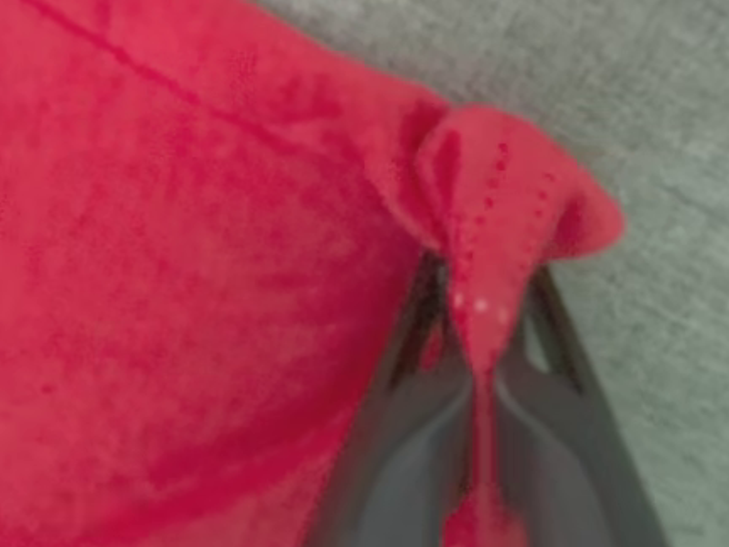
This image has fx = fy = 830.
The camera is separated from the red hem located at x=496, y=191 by 8.3 cm.
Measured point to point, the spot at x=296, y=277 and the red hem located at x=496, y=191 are 2.6 cm apart.
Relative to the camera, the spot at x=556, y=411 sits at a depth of 7.5 cm.
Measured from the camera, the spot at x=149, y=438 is 10.4 cm away.
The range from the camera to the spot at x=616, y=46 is 8.5 cm.
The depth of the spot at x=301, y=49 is 8.6 cm.
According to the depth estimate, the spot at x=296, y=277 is 9.6 cm from the camera.
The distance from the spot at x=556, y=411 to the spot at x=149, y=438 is 5.2 cm.
